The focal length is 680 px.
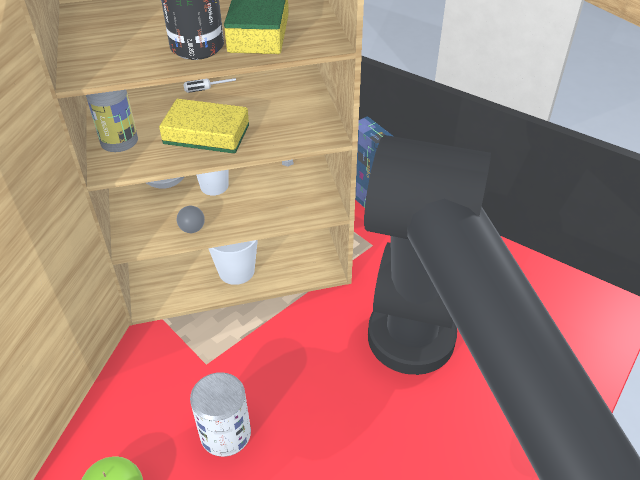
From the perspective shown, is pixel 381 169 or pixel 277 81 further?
pixel 277 81

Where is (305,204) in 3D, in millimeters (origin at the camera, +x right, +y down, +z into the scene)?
(-24, -58, 1112)

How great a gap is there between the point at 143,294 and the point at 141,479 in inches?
14.00

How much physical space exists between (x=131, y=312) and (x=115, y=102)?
38.6 centimetres

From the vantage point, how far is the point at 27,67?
0.760 m

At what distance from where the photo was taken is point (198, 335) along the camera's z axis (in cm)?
112.4

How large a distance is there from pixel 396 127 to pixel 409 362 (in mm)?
650

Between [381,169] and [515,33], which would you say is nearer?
[381,169]

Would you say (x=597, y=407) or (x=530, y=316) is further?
(x=530, y=316)

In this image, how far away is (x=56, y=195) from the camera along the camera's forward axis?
0.862 m

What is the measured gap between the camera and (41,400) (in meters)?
0.928

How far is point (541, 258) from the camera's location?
1.240 m

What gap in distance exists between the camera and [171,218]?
3.579ft

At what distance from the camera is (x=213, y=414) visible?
0.901 meters

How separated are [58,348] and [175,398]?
196 mm

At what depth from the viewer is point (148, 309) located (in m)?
1.152

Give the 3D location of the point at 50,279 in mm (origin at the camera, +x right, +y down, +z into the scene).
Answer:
(-350, 51, 888)
